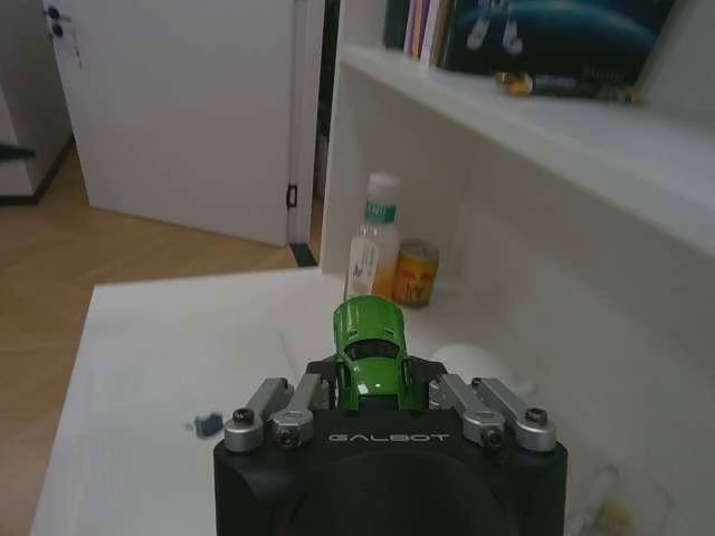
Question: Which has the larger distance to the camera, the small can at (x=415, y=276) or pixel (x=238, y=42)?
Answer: For the small can at (x=415, y=276) versus pixel (x=238, y=42), the deeper object is pixel (x=238, y=42).

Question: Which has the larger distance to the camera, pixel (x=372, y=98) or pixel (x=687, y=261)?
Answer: For pixel (x=372, y=98) versus pixel (x=687, y=261), the deeper object is pixel (x=372, y=98).

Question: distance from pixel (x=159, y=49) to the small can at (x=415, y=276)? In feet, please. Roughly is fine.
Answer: Measured point to point, pixel (x=159, y=49) and the small can at (x=415, y=276) are 5 feet apart.

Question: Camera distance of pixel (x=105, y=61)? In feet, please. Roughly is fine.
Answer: The picture puts pixel (x=105, y=61) at a depth of 5 feet.

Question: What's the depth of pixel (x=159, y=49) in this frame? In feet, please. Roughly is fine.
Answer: The z-distance from the camera to pixel (x=159, y=49) is 5 feet.

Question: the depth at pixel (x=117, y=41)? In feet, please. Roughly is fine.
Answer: The camera's distance to pixel (x=117, y=41) comes out to 5 feet.

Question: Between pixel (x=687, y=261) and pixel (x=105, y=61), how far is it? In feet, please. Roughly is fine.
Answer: Taking depth into account, pixel (x=105, y=61) and pixel (x=687, y=261) are 6 feet apart.

